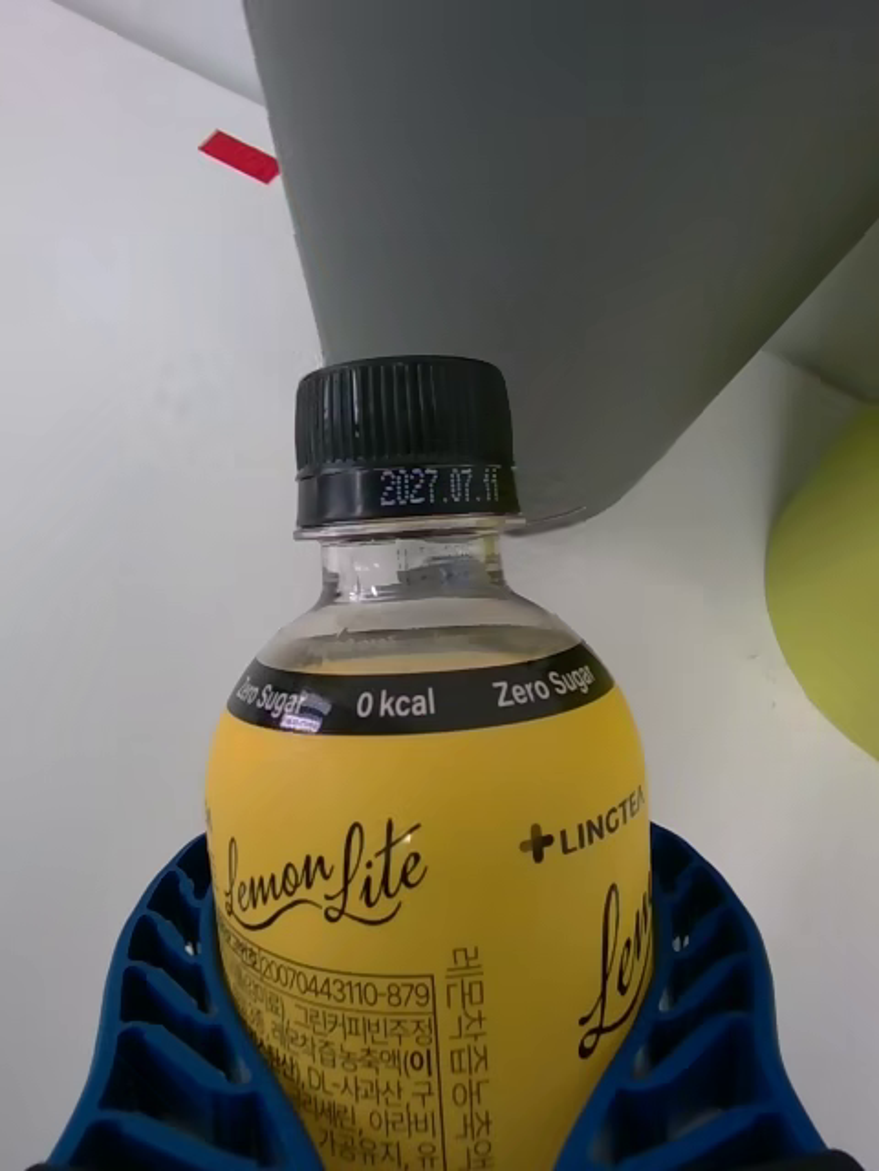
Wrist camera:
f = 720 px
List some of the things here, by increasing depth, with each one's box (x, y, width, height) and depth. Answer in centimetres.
gray box: [245, 0, 634, 521], 14.6 cm
yellow-green round object: [765, 408, 114, 351], 26.5 cm
red tape piece: [200, 132, 80, 53], 38.6 cm

